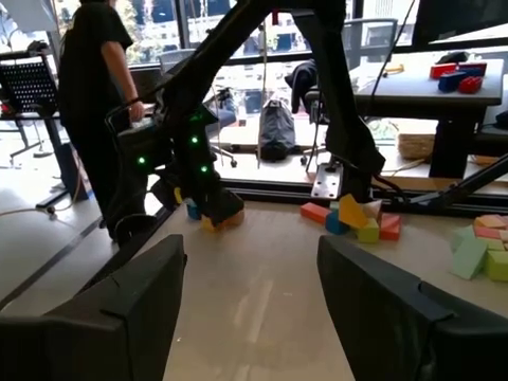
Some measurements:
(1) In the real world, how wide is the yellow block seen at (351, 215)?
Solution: about 5.8 cm
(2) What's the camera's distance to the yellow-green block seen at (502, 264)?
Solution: about 45.2 cm
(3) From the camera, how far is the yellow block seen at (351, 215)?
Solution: about 58.3 cm
